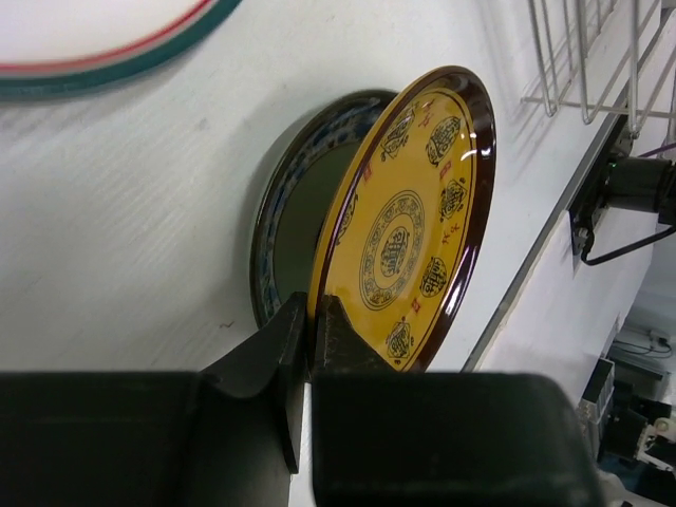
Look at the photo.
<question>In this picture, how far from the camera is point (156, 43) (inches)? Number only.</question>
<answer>4.4</answer>
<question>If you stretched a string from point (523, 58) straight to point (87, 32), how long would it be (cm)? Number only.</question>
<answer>30.5</answer>
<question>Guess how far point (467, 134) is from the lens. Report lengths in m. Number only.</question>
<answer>0.196</answer>
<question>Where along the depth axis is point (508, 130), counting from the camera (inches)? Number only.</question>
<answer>12.5</answer>
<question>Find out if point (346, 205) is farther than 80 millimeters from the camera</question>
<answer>yep</answer>
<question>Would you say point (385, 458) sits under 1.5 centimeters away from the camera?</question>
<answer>nope</answer>
